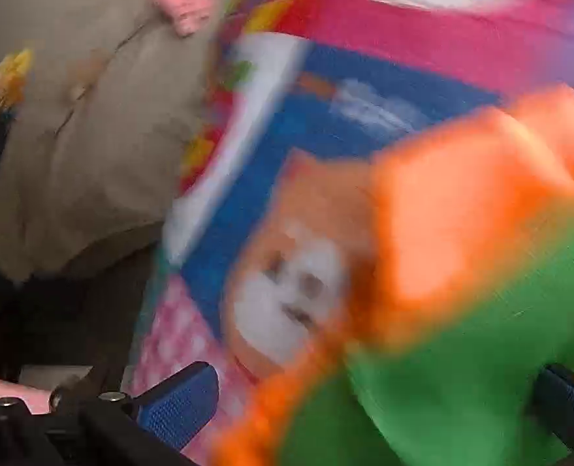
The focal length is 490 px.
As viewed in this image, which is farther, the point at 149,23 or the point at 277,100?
the point at 149,23

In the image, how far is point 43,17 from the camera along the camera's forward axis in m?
1.728

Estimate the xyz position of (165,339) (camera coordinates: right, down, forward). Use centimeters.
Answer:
(-9.6, 8.0, 36.7)

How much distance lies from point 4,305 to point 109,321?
1000mm

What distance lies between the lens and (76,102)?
1558 millimetres

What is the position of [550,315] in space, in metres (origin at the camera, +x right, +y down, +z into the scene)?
(0.073, 0.023, 0.121)

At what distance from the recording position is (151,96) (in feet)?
3.240

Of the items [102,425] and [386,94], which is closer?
[102,425]

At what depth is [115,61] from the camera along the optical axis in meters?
1.430

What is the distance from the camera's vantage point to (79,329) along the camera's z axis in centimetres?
218.4

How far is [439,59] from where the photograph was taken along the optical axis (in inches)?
9.43

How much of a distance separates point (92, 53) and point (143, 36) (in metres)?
0.461

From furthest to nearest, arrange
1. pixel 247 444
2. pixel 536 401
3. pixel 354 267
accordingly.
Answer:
pixel 354 267 > pixel 247 444 > pixel 536 401

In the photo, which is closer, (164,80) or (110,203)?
(164,80)

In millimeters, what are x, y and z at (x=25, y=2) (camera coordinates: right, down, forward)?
(-1133, -946, 1665)

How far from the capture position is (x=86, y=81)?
1554 mm

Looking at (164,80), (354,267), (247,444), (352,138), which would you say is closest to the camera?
(247,444)

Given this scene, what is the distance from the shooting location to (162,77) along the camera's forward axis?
956mm

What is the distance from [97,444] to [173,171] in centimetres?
105.6

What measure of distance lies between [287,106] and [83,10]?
5.058 feet

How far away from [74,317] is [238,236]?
2239 millimetres

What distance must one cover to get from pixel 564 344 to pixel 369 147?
165 millimetres

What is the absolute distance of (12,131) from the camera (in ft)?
6.927
